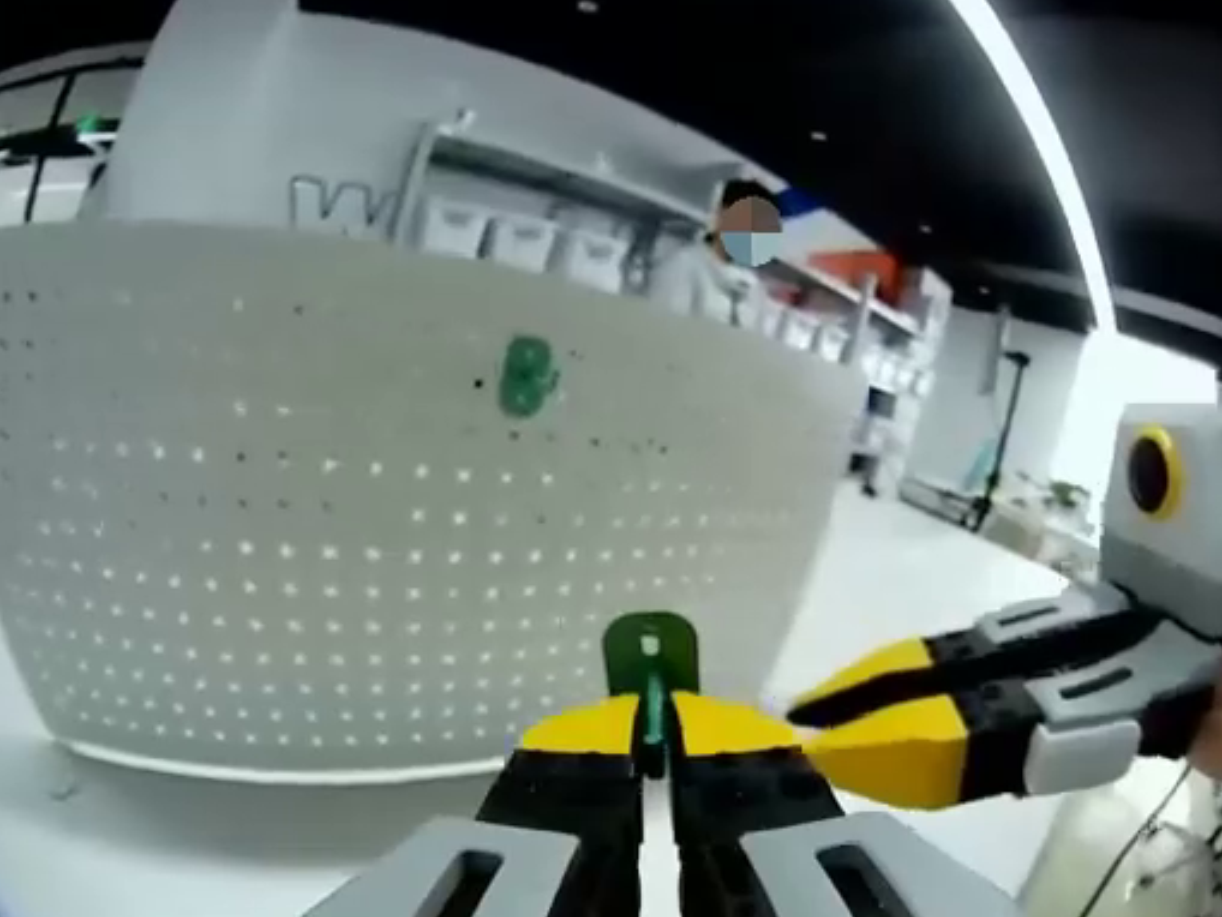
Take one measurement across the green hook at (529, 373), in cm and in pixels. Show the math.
Physical size ≈ 4.5 cm
Edges: (522, 417), (536, 337)
Size in the image = √((536 - 522)² + (417 - 337)²) = 81 px
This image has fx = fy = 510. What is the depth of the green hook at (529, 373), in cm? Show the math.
Depth = focal length · physical size / size in the image = 510 · 4.5 / 81 = 28.3 cm
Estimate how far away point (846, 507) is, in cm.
153.4
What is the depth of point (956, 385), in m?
4.304
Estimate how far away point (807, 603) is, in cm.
80.5
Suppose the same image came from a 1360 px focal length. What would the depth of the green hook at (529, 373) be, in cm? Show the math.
Depth = focal length · physical size / size in the image = 1360 · 4.5 / 81 = 75.6 cm
